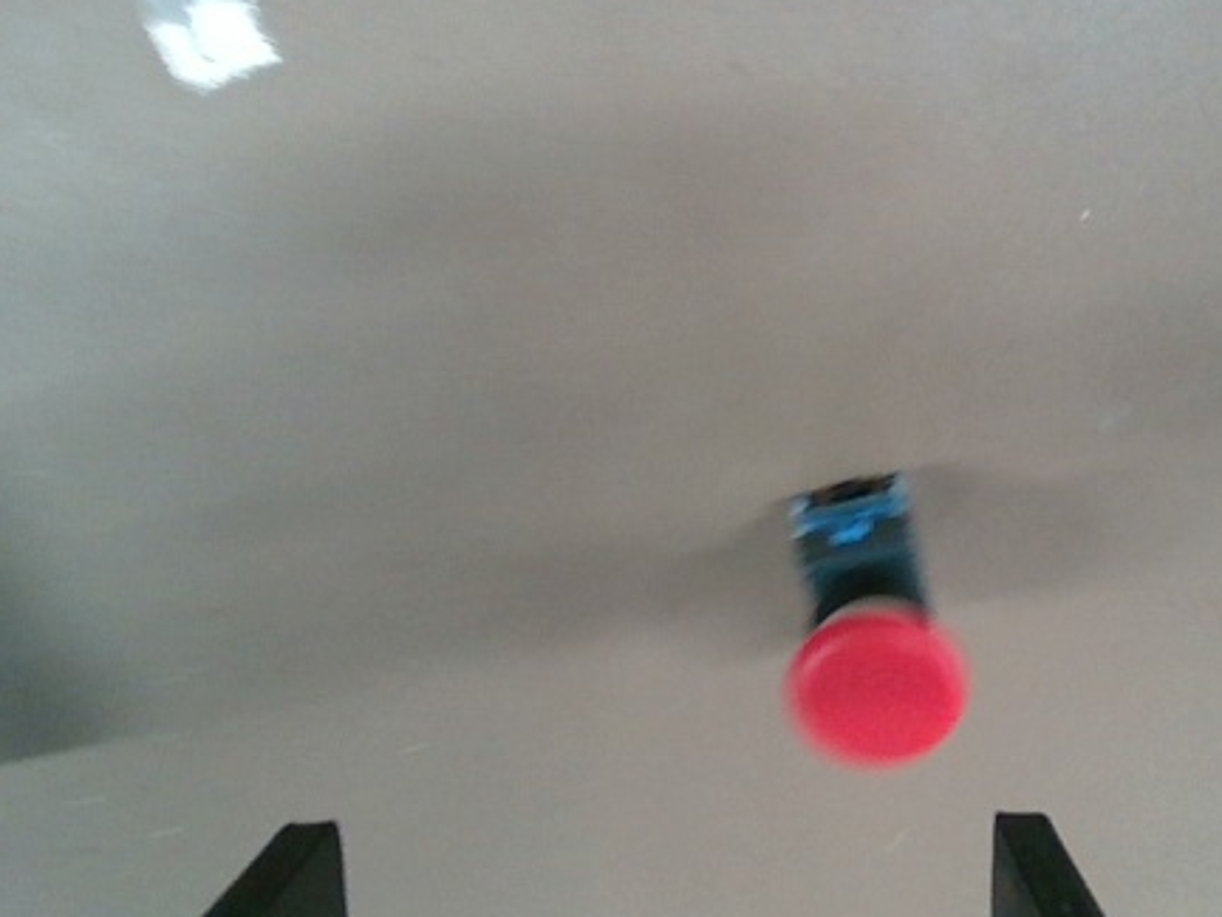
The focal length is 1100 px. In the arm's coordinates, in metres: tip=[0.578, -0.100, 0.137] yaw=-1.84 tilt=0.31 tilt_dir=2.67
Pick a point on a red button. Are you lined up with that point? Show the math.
Red button: pixel (878, 686)
Spot straight below the gripper: (737, 457)
Offset right in the image ≈ 0.035 m
Offset up in the image ≈ -0.021 m
Image right, in the arm's axes = (cos(yaw), sin(yaw)) = (cos(-1.84), sin(-1.84)) = (-0.266, -0.964)
Image up, in the arm's axes = (-sin(yaw), cos(yaw)) = (0.964, -0.266)
Move = offset right * image right + offset up * image up = 0.035 * (-0.266, -0.964) + (-0.021) * (0.964, -0.266) = (-0.030, -0.028) m
New position = tip + move = (0.578, -0.100) + (-0.030, -0.028) = (0.548, -0.128) m
Distance to move = sqrt((-0.030)^2 + (-0.028)^2) = 0.041 m
Lined up (within 0.02 m)? 0.041 >= 0.02, so no
